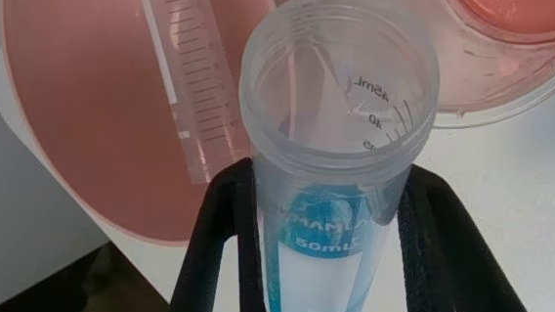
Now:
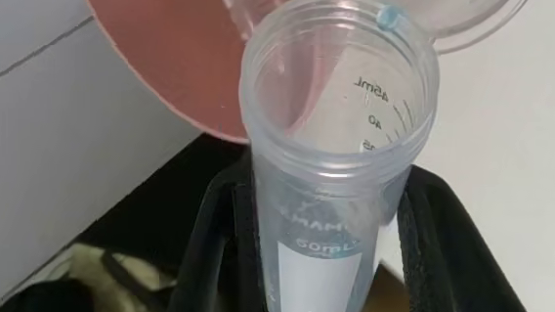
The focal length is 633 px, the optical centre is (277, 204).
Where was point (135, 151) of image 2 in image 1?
out of view
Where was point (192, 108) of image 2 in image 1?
[117, 198]
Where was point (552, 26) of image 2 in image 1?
[498, 154]
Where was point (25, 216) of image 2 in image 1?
out of view
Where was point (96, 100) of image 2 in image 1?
out of view
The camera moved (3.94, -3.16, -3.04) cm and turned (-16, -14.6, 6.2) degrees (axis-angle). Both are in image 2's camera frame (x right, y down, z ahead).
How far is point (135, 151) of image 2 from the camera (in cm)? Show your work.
In image 1: out of view, so can't triangulate
Depth by eye ≈ 72.0 cm
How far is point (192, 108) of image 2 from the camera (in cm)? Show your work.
In image 1: (117, 198)
Lens distortion: small
Without the rotation = (117, 198) rotated by (16, 14.6, -6.2) degrees = (270, 28)
Shift in y = 28 − 108 = -80 px
Pixels from centre = 28 − 204 = -176 px
Depth = (focal length × move down − pixels from centre × move ahead) ÷ shift = (633 × (-3.16) − (-176) × (-3.04)) ÷ (-80) = (-2000.28 − 535.04) ÷ (-80) = -2535.32 ÷ (-80) = 31.7 cm
